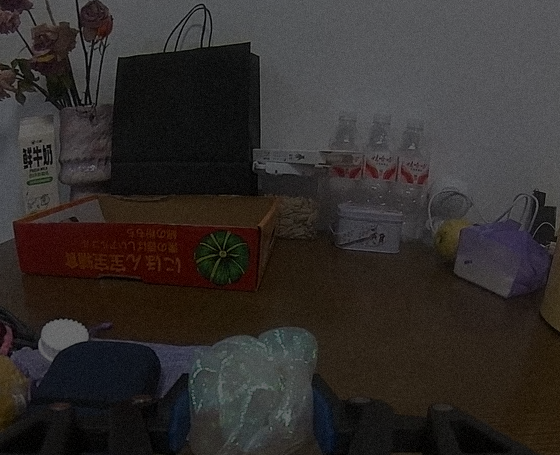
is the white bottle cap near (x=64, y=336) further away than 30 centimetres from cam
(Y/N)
N
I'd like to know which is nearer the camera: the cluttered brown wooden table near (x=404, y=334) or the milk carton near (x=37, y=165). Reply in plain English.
The cluttered brown wooden table is closer.
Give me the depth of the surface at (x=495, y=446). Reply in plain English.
Depth: 6.4 centimetres.
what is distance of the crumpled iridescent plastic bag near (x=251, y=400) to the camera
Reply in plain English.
It's roughly 10.9 centimetres from the lens.
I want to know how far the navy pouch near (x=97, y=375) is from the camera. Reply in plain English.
Depth: 18.4 centimetres.
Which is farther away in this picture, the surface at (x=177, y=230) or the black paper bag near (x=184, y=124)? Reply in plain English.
Looks like the black paper bag near (x=184, y=124).
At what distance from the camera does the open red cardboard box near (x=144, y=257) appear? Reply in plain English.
The camera is 39.3 centimetres from the open red cardboard box near (x=144, y=257).
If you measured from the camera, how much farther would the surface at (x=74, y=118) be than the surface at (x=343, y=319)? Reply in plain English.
24.5 centimetres farther.
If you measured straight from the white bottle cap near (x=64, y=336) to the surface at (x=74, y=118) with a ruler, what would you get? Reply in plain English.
Just about 50.3 centimetres.
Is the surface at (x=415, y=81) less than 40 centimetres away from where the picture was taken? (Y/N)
N
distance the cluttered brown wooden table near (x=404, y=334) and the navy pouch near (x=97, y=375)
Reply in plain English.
Best guess: 25.5 centimetres.
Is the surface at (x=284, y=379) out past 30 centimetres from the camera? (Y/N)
N
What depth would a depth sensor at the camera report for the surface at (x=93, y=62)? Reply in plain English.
68.3 centimetres.
